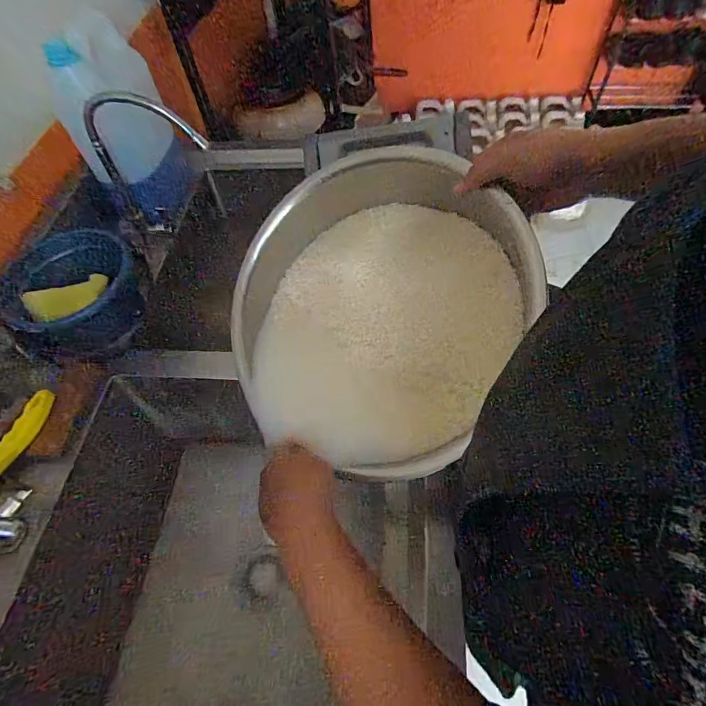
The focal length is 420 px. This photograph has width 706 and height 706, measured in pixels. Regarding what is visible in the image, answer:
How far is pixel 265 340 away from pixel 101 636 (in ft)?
1.49

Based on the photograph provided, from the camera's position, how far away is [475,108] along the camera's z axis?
199.4 centimetres

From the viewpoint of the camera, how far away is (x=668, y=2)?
158.9cm

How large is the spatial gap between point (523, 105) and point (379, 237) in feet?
6.03

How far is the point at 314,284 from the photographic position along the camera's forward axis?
58.0 cm

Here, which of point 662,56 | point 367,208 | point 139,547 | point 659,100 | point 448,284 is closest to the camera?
point 448,284

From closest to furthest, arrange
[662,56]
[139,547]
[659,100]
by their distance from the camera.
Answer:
1. [139,547]
2. [662,56]
3. [659,100]

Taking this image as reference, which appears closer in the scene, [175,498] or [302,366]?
[302,366]

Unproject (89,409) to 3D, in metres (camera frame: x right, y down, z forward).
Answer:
(-0.412, 0.088, 0.665)

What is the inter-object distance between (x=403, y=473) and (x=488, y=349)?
168mm

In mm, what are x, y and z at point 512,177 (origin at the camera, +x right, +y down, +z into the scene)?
(155, -170, 411)

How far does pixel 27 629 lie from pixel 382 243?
66.9 centimetres

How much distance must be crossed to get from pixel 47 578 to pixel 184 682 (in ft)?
0.77

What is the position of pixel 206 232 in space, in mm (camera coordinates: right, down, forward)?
(-303, -251, 882)

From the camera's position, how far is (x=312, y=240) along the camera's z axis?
23.31 inches

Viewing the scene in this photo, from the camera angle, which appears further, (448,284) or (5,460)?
(5,460)

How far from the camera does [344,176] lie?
0.51 metres

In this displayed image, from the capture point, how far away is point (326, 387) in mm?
539

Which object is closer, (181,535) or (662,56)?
(181,535)

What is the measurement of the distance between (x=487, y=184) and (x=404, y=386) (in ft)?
0.78

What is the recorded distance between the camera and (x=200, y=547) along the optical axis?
2.291 feet

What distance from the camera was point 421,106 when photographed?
1.94 m

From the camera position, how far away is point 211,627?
62.6 cm
